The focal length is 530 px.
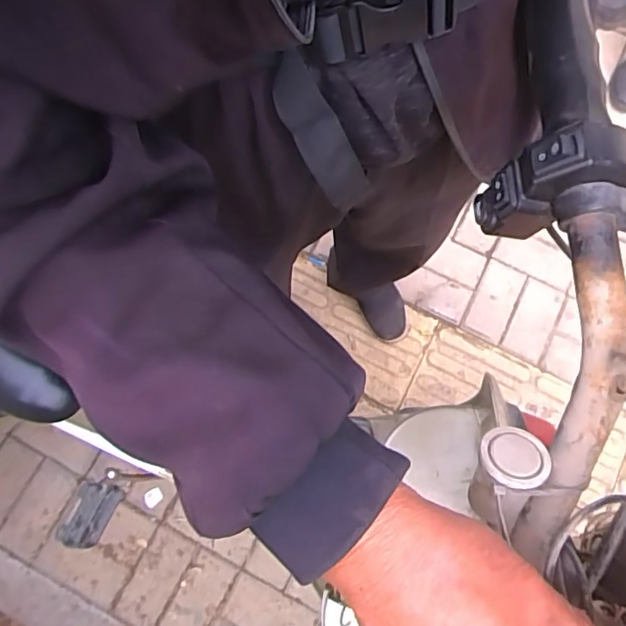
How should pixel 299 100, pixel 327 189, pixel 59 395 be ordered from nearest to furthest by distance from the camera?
1. pixel 299 100
2. pixel 327 189
3. pixel 59 395

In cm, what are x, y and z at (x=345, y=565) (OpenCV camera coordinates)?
(1.3, 10.5, 21.8)

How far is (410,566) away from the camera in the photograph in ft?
0.684

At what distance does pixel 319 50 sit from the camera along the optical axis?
1.025 ft

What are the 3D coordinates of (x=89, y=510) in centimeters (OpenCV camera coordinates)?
(-34.8, 30.7, 82.0)

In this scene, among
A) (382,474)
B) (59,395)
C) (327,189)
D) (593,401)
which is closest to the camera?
(382,474)

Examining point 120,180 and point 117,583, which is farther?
point 117,583

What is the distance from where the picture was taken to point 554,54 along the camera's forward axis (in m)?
0.284

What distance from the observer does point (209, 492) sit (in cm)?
21.3

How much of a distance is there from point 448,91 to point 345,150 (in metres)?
0.078

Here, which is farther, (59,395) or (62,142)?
(59,395)

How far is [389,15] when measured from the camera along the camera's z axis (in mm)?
291

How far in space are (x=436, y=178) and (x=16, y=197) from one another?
1.457ft

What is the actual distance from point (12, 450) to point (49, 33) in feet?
4.097

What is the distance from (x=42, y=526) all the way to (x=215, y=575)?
0.400 m

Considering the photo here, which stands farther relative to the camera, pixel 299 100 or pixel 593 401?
pixel 299 100

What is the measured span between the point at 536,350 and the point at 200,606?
96.5cm

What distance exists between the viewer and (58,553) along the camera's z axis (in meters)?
1.152

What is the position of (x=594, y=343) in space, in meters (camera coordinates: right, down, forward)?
(0.131, 0.014, 0.245)

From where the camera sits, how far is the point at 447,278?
4.309ft

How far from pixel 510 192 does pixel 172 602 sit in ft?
3.816

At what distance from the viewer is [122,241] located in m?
0.230

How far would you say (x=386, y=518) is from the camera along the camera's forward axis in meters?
0.217
